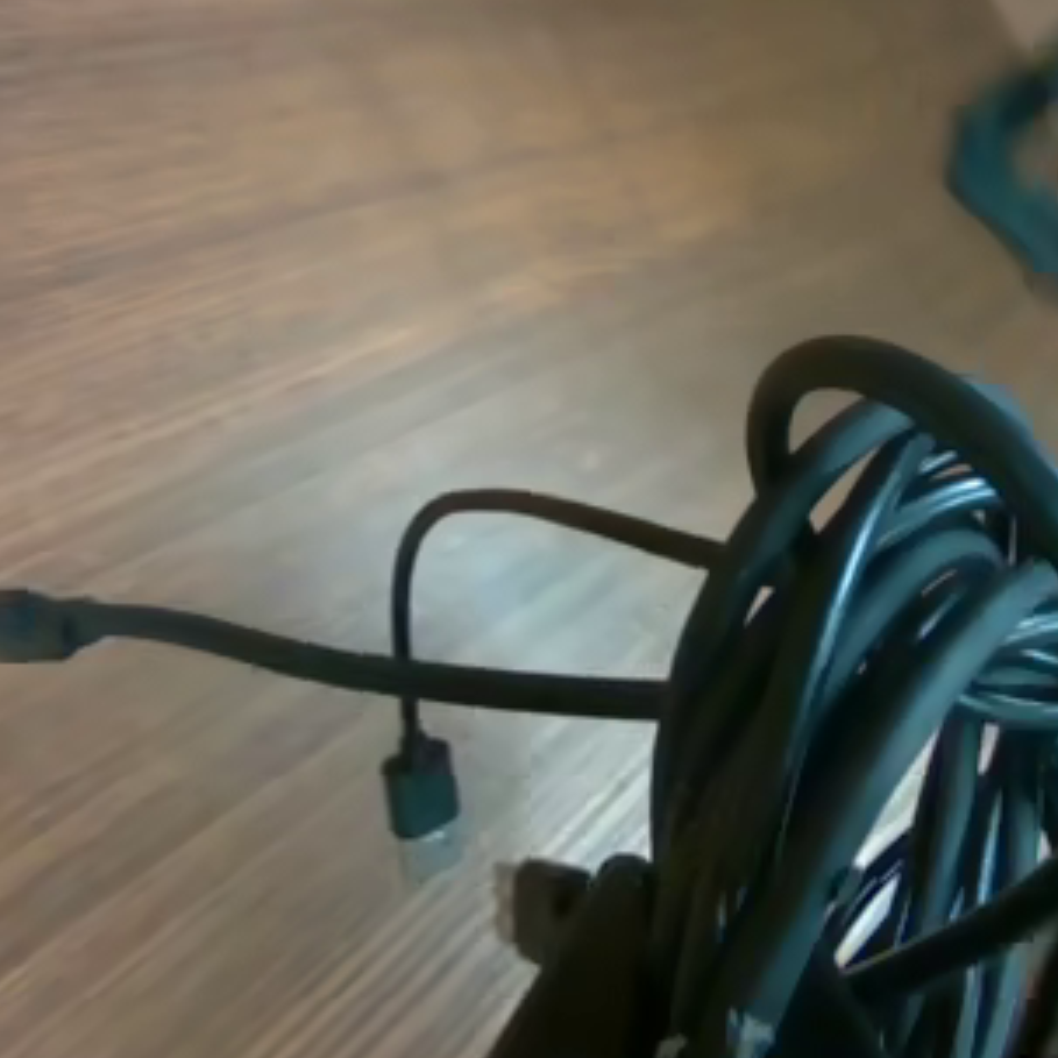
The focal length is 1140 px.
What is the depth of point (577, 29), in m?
0.456
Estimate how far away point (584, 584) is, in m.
0.372
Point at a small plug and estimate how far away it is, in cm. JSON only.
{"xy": [413, 769], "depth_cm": 30.8}
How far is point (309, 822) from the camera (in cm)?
28.5
